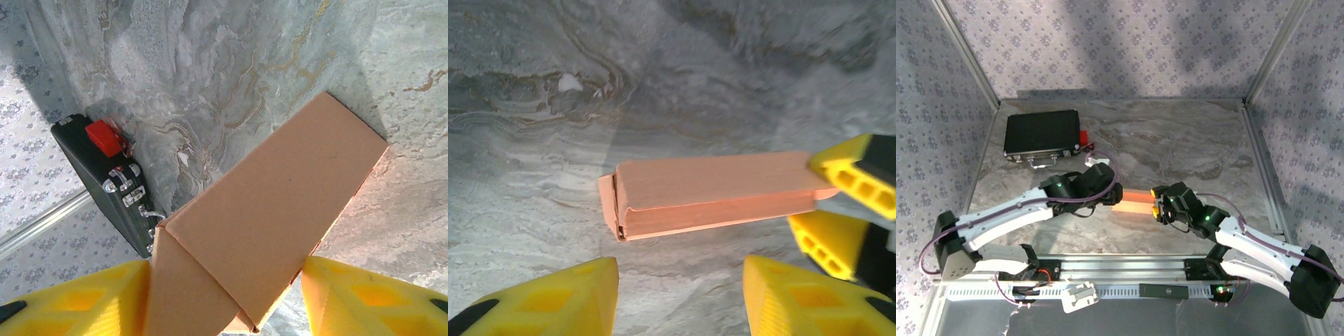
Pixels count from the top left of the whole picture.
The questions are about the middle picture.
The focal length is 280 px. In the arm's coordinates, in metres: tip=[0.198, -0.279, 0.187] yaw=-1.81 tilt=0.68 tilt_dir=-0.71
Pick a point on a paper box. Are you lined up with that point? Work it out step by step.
Paper box: pixel (714, 189)
Going straight down, the gripper lands at: (636, 245)
Gap right in the picture ≈ 0.040 m
Gap up in the picture ≈ 0.033 m
Picture right, in the arm's axes = (cos(yaw), sin(yaw)) = (cos(-1.81), sin(-1.81)) = (-0.237, -0.972)
Picture up, in the arm's axes = (-sin(yaw), cos(yaw)) = (0.972, -0.237)
Move = gap right × picture right + gap up × picture up = 0.040 × (-0.237, -0.972) + 0.033 × (0.972, -0.237) = (0.023, -0.047) m
Target = tip + move = (0.198, -0.279) + (0.023, -0.047) = (0.221, -0.326) m
Length of the move = √(0.023² + (-0.047)²) = 0.052 m
Lined up (within 0.02 m)? 0.052 ≥ 0.02, so no
